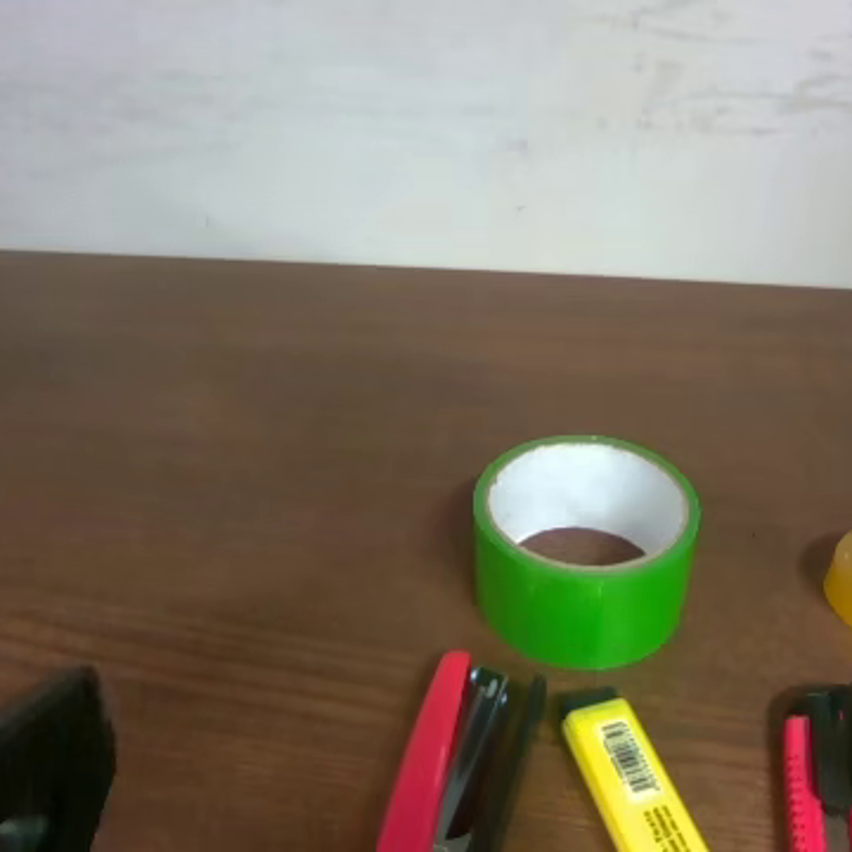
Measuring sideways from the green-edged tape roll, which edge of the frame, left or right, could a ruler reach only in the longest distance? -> left
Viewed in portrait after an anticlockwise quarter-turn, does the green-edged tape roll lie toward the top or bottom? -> top
